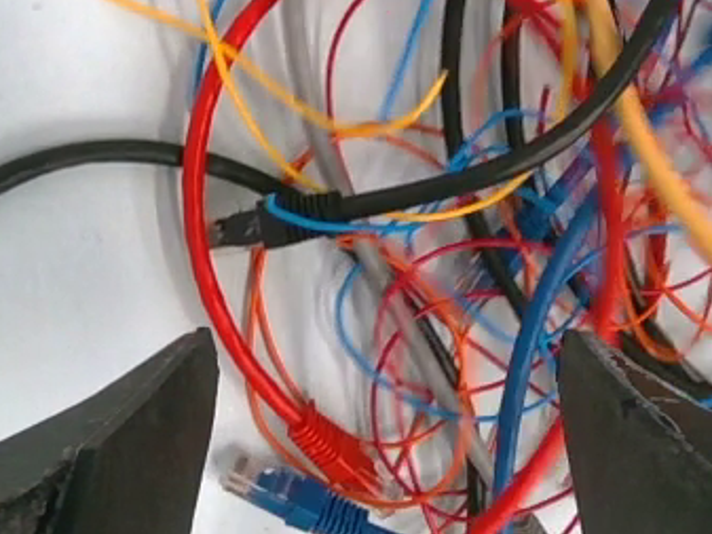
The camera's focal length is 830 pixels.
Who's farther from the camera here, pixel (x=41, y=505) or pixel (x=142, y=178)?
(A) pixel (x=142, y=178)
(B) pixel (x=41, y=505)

A

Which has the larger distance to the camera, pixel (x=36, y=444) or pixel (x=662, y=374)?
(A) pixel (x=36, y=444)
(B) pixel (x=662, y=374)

B

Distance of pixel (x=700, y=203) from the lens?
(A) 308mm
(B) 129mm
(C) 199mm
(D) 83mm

A

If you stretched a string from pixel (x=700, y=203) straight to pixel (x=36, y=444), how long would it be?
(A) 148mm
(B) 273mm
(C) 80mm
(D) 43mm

B

